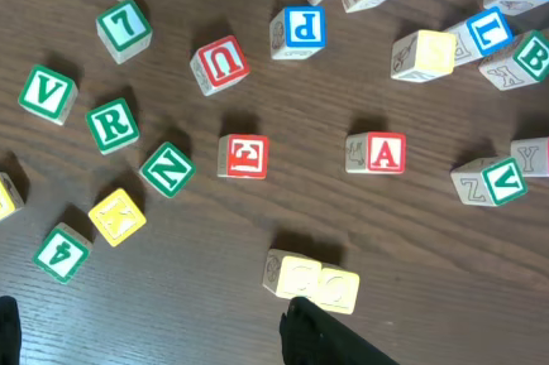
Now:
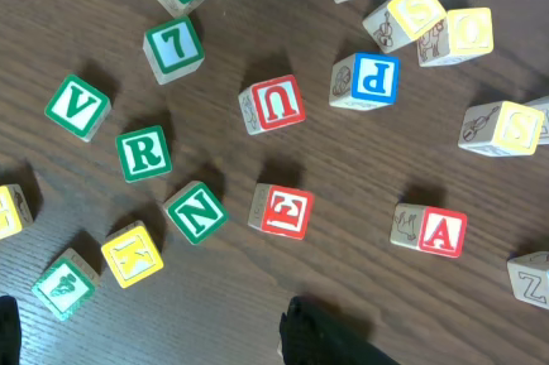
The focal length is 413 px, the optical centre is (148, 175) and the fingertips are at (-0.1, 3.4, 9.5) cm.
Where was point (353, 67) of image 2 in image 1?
[284, 20]
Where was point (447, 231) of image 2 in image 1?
[389, 151]
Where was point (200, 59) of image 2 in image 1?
[149, 35]
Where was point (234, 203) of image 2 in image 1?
[202, 159]
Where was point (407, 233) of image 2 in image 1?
[357, 159]
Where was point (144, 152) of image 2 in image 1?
[112, 123]
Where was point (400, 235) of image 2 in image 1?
[352, 163]
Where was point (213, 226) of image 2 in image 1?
[184, 179]
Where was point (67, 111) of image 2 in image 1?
[38, 98]
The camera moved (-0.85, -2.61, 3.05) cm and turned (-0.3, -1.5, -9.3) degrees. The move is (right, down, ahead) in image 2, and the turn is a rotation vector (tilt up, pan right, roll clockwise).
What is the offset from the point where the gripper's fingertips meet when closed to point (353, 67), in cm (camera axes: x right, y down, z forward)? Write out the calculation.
Same point in image 1: (284, 20)
Lens distortion: small
With the camera's turn undone = (284, 20) rotated by (0.3, 1.5, 9.3) degrees = (320, 41)
Shift in x = 320 - 353 = -33 px
Pixels from centre = 320 - 148 = 172 px
Depth = (focal length * move right - pixels from centre * move ahead) / shift = (413 * (-0.85) - 172 * 3.05) / (-33) = (-351.05 - 524.6) / (-33) = -875.65 / (-33) = 26.5 cm
Right of the camera ≈ 13.3 cm
Down from the camera ≈ -7.0 cm
From the fingertips = (right, down, depth) - fingertips = (13.3, -7.0, 26.5) - (-0.1, 3.4, 9.5) = (13.4, -10.4, 17.0) cm
Would the fingertips close on that exact spot? no
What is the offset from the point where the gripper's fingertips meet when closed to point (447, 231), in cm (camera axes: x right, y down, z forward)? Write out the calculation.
Same point in image 1: (389, 151)
Lens distortion: small
With the camera's turn undone = (389, 151) rotated by (0.3, 1.5, 9.3) degrees = (405, 189)
Shift in x = 405 - 447 = -42 px
Pixels from centre = 405 - 148 = 257 px
Depth = (focal length * move right - pixels from centre * move ahead) / shift = (413 * (-0.85) - 257 * 3.05) / (-42) = (-351.05 - 783.85) / (-42) = -1134.9 / (-42) = 27.0 cm
Right of the camera ≈ 19.8 cm
Down from the camera ≈ 3.7 cm
From the fingertips = (right, down, depth) - fingertips = (19.8, 3.7, 27.0) - (-0.1, 3.4, 9.5) = (19.9, 0.3, 17.5) cm
Would the fingertips close on that exact spot? no
